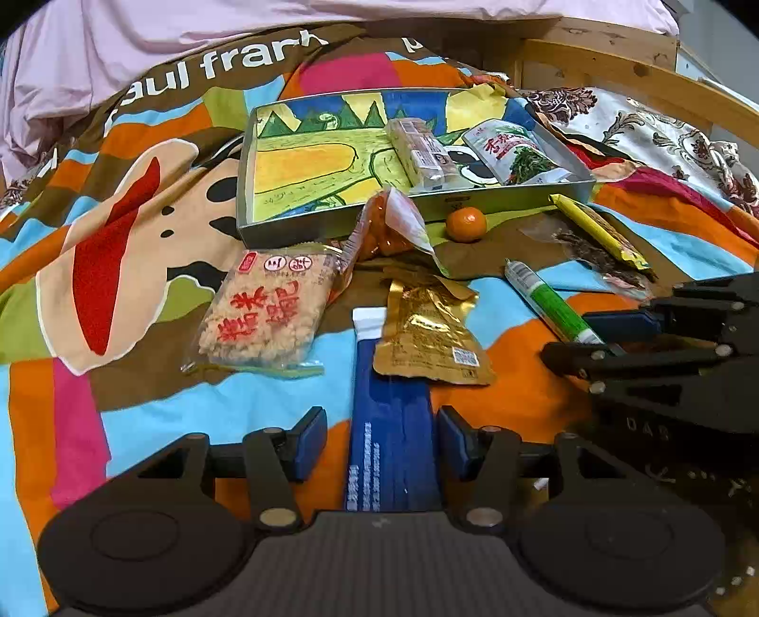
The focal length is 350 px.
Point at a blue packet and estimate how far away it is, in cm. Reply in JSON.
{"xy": [392, 427], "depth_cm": 14.3}
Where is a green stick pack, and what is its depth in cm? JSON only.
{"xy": [553, 306], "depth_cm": 18.4}
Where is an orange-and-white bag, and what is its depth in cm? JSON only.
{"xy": [394, 228], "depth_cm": 21.8}
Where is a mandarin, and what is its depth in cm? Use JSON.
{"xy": [466, 224], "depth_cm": 25.7}
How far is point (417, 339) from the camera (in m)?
0.177
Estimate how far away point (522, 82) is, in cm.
57.4
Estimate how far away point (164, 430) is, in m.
0.146
